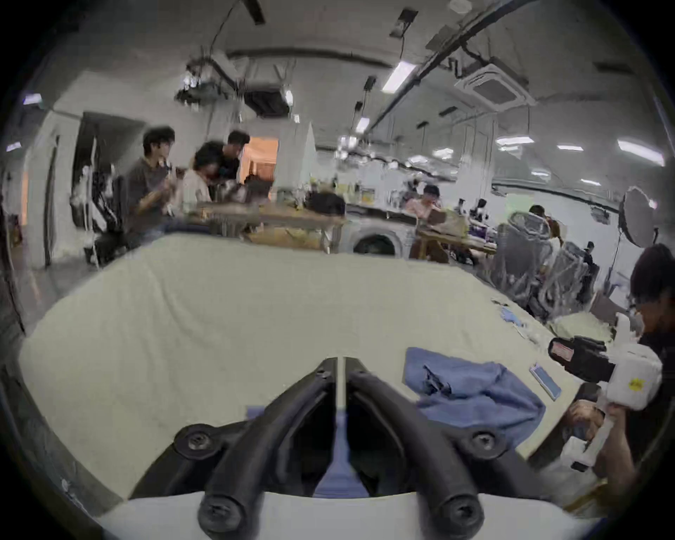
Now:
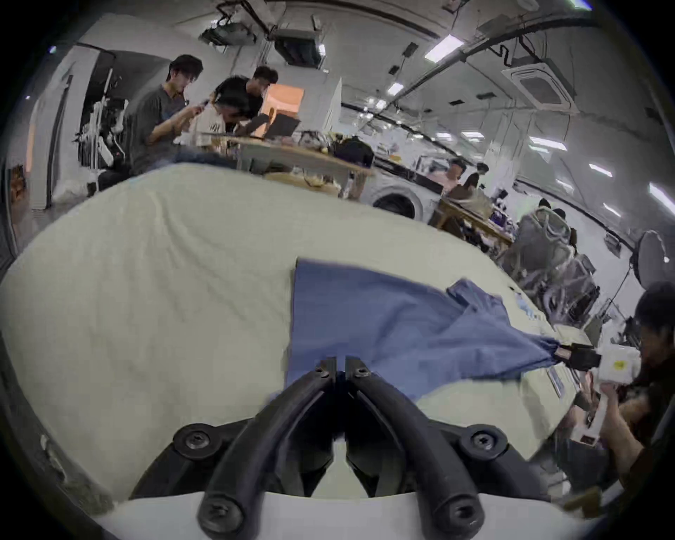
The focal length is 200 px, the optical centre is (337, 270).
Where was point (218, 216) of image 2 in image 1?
[209, 294]
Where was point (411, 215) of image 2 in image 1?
[392, 252]
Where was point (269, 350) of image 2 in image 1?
[256, 404]
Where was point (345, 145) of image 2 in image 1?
[320, 195]
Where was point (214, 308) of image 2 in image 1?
[214, 377]
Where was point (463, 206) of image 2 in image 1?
[440, 230]
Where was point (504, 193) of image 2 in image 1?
[483, 202]
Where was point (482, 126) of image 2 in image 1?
[450, 141]
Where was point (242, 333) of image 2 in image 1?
[236, 393]
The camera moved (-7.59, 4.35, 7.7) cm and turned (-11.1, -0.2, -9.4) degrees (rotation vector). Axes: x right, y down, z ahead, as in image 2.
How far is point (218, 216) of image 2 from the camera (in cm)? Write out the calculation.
In image 1: (209, 294)
Lens distortion: too large to triangulate
Depth ≈ 41.6 cm
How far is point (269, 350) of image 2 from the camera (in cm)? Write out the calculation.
In image 1: (256, 404)
Lens distortion: too large to triangulate
Depth ≈ 20.9 cm
